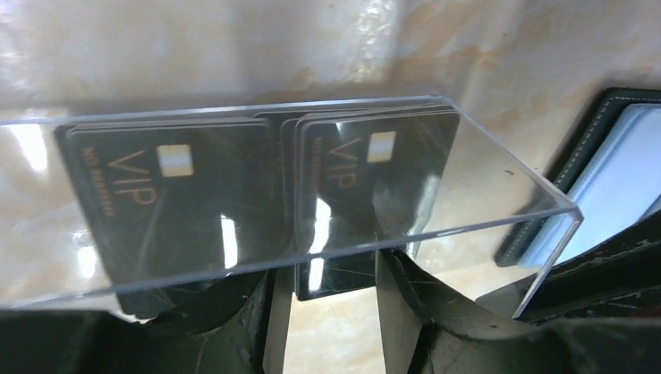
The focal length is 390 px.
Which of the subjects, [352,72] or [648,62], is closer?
[352,72]

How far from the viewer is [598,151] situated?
164 millimetres

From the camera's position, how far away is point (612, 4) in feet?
0.427

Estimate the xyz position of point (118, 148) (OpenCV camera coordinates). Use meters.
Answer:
(-0.061, -0.011, 0.111)

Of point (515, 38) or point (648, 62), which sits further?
point (648, 62)

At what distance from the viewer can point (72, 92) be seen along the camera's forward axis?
4.07 inches

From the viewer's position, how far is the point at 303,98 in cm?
12.3

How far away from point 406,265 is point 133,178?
0.081m

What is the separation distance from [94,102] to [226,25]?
0.140ft

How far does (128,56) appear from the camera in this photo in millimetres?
102

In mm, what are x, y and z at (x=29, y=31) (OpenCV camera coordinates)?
(-72, -37, 93)

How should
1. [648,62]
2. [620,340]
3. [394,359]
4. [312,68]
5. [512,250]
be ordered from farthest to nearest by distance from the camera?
[512,250] > [648,62] > [312,68] > [394,359] > [620,340]

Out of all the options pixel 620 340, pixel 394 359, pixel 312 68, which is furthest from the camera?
pixel 312 68

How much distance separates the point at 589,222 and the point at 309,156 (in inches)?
6.45

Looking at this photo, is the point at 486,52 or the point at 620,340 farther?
the point at 486,52

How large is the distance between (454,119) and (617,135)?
8.4 centimetres

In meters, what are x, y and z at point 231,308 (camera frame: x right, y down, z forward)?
(-0.020, 0.025, 0.079)

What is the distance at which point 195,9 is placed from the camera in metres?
0.099

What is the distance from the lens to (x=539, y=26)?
128 millimetres

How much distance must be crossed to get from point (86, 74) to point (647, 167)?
0.743ft

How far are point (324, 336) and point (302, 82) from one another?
0.500 feet

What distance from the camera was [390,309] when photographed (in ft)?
0.333

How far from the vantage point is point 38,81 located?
100 mm
